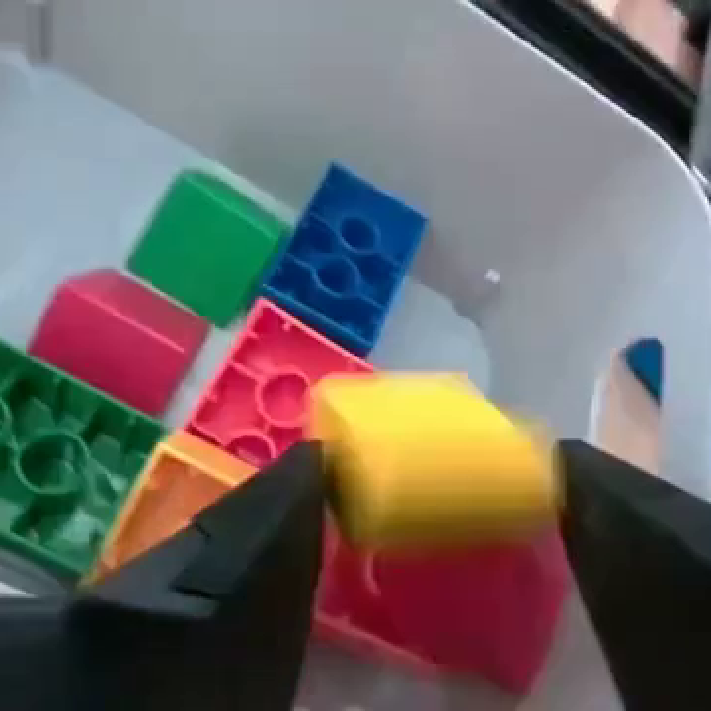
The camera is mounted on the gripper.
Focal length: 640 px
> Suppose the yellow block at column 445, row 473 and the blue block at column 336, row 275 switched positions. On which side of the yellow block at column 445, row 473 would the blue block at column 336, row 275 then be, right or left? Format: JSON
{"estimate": "right"}
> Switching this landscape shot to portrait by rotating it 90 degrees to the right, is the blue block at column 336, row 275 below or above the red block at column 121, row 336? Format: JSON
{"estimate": "below"}
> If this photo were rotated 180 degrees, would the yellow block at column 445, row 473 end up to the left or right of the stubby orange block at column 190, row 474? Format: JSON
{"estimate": "left"}
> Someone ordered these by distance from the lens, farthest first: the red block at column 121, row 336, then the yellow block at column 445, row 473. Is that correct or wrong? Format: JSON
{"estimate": "correct"}
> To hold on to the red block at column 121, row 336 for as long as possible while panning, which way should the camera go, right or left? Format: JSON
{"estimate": "left"}
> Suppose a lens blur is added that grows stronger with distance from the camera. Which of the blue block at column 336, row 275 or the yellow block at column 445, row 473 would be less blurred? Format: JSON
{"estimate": "the yellow block"}
